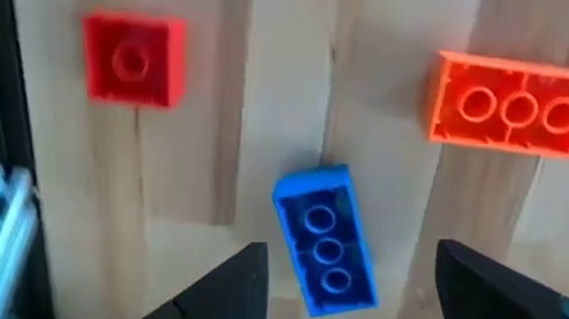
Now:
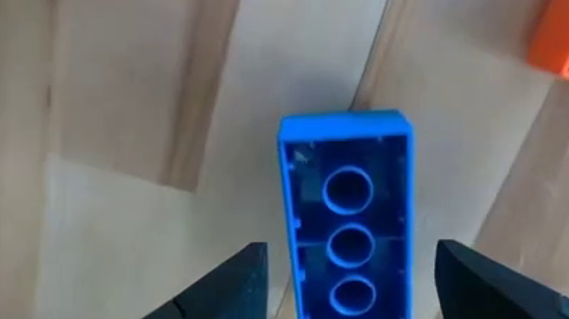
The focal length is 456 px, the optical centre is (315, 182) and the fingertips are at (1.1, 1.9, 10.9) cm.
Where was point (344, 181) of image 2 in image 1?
[316, 214]
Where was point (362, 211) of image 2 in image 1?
[330, 230]
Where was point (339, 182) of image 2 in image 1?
[314, 215]
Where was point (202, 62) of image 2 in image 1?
[226, 149]
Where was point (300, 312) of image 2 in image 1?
[306, 294]
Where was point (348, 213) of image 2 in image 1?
[322, 232]
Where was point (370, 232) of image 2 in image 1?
[338, 242]
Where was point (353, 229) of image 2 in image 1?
[327, 241]
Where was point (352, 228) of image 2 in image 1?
[327, 241]
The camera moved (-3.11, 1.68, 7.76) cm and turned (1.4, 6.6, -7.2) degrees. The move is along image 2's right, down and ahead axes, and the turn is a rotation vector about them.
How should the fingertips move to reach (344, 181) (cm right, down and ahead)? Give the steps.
Same point in image 1: (316, 214)
Lens distortion: small
Without the rotation = (316, 214) rotated by (-1.4, -6.6, 7.2) degrees = (259, 222)
Shift in x = 259 − 344 = -85 px
Pixels from centre = 259 − 315 = -56 px
Depth = (focal length × move right − pixels from centre × move ahead) / shift = (456 × (-3.11) − (-56) × 7.76) / (-85) = (-1418.16 − (-434.56)) / (-85) = -983.6 / (-85) = 11.6 cm
Right of the camera = (x − centre x) × depth / focal length = (344 − 315) × 11.6 / 456 = 0.7 cm
Down from the camera = (y − centre y) × depth / focal length = (181 − 182) × 11.6 / 456 = 0.0 cm
Offset = (right, down, depth) − fingertips = (0.7, 0.0, 11.6) − (1.1, 1.9, 10.9) = (-0.4, -1.9, 0.7) cm
If I closed now, would that point be between the fingertips? maybe
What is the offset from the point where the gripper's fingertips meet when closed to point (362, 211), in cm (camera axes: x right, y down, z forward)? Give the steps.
Same point in image 1: (330, 230)
Lens distortion: small
Without the rotation = (330, 230) rotated by (-1.4, -6.6, 7.2) degrees = (271, 240)
Shift in x = 271 − 362 = -91 px
Pixels from centre = 271 − 315 = -44 px
Depth = (focal length × move right − pixels from centre × move ahead) / shift = (456 × (-3.11) − (-44) × 7.76) / (-91) = (-1418.16 − (-341.44)) / (-91) = -1076.72 / (-91) = 11.8 cm
Right of the camera = (x − centre x) × depth / focal length = (362 − 315) × 11.8 / 456 = 1.2 cm
Down from the camera = (y − centre y) × depth / focal length = (211 − 182) × 11.8 / 456 = 0.8 cm
Offset = (right, down, depth) − fingertips = (1.2, 0.8, 11.8) − (1.1, 1.9, 10.9) = (0.1, -1.1, 0.9) cm
If I closed now, would that point be between the fingertips? maybe
